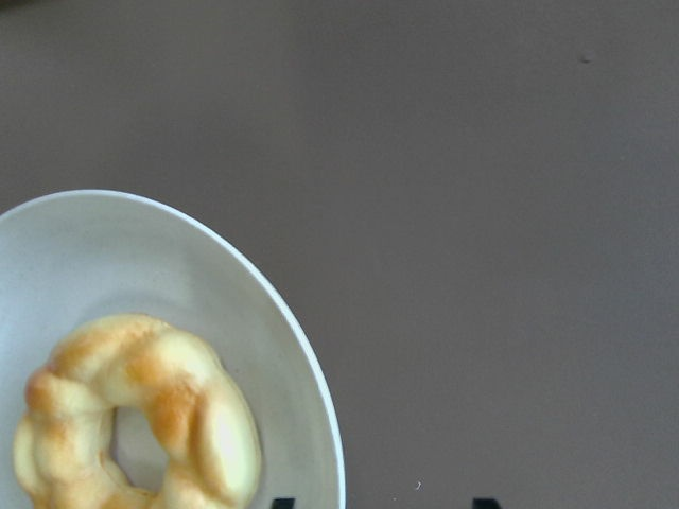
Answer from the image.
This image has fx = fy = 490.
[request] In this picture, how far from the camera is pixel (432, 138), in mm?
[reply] 275 mm
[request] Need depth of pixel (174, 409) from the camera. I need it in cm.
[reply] 18.4 cm
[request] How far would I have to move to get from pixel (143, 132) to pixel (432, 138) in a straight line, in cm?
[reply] 19.4 cm
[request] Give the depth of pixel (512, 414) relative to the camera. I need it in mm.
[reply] 264 mm
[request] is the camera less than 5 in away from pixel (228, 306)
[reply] no
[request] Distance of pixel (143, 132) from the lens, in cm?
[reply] 33.3 cm
